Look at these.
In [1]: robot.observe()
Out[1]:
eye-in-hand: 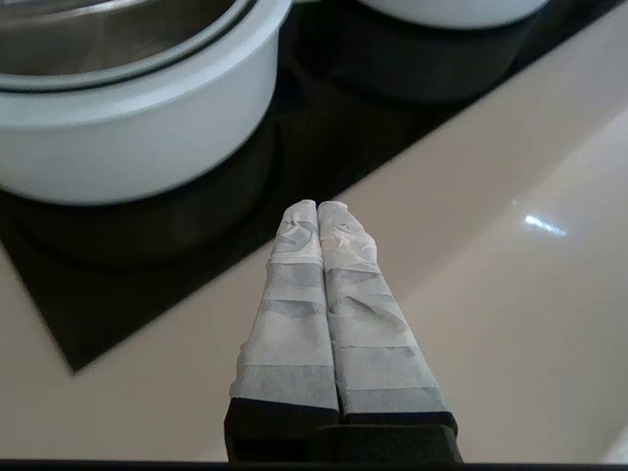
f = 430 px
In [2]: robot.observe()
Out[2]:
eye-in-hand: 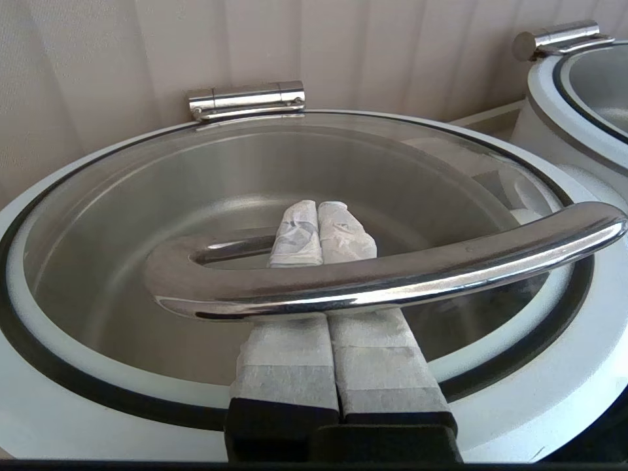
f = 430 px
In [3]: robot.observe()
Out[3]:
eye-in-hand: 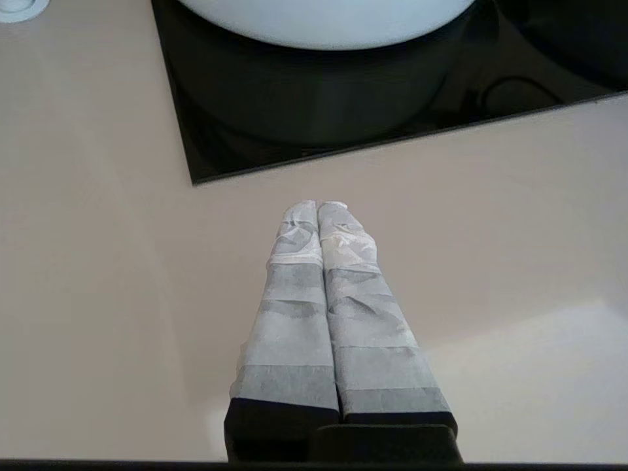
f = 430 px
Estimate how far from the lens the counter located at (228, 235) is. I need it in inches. 10.4 in
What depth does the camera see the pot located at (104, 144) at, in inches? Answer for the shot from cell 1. 11.3 in
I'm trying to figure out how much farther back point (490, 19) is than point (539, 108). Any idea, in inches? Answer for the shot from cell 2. 5.2 in
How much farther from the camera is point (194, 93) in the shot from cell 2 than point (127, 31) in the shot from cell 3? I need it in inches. 3.0 in
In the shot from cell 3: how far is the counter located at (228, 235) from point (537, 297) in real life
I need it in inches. 7.7 in
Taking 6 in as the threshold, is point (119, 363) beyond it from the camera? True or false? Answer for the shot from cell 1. true
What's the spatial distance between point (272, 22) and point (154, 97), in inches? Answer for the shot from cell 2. 5.4 in
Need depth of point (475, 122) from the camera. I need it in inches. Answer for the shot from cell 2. 23.4 in
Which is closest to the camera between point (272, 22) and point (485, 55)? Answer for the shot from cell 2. point (272, 22)
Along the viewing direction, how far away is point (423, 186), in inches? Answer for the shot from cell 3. 11.9 in
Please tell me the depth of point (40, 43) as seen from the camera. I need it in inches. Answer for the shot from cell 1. 17.0 in
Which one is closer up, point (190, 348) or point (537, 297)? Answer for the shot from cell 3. point (190, 348)
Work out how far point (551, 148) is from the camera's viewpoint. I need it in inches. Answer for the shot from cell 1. 18.1 in
